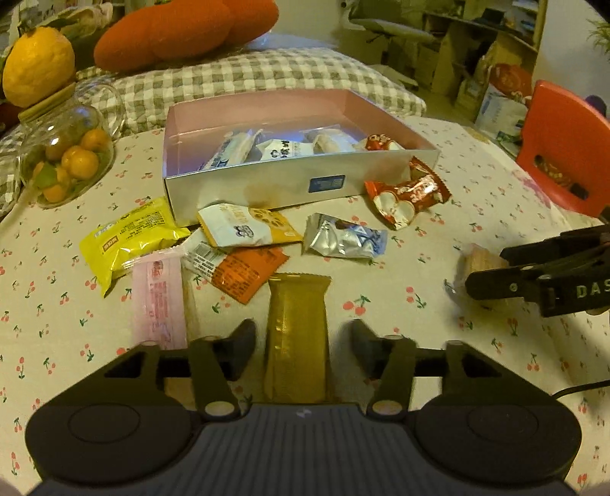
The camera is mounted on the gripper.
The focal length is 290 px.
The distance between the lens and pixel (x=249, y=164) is nineteen centimetres.
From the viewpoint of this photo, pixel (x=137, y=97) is thirty-one centimetres away.
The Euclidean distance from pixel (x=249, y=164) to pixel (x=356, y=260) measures ten centimetres.
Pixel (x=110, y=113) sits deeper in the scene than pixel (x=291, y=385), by eighteen centimetres.
